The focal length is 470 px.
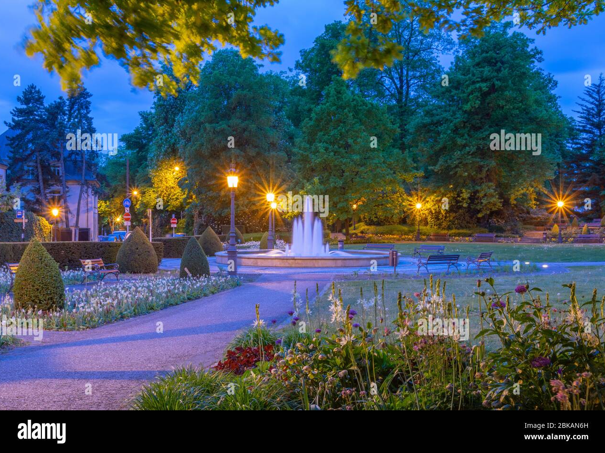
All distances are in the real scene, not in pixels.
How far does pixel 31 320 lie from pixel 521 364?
8835 mm

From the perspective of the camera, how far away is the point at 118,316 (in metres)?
10.1

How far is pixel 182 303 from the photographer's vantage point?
481 inches

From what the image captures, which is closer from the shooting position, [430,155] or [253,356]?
[253,356]

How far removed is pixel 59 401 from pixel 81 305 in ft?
19.3

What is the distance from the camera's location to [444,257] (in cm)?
1793

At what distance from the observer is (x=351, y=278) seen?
16.8 meters

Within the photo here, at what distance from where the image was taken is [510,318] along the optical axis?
380cm

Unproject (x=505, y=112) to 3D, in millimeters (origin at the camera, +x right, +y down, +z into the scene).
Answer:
(18622, -10473, 42950)

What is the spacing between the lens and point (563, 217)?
52657mm

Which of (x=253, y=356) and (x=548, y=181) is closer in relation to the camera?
(x=253, y=356)

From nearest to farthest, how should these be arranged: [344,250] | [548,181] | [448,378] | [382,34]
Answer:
[448,378] < [382,34] < [344,250] < [548,181]

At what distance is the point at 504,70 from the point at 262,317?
4123 centimetres

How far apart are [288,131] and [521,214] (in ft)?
87.0

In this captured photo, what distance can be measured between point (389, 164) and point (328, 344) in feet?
132

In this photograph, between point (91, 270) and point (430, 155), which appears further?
point (430, 155)

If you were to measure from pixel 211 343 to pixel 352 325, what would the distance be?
3655 mm

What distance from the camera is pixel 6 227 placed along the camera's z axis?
23.7 metres

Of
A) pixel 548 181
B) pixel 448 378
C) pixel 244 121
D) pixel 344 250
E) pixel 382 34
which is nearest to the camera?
pixel 448 378

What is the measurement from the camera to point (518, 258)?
24972 millimetres

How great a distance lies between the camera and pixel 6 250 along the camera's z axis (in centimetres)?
1887

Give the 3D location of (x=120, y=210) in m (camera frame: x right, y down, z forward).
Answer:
(-27.07, -2.43, 69.65)

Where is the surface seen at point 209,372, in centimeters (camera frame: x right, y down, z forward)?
(-95, 150, 479)
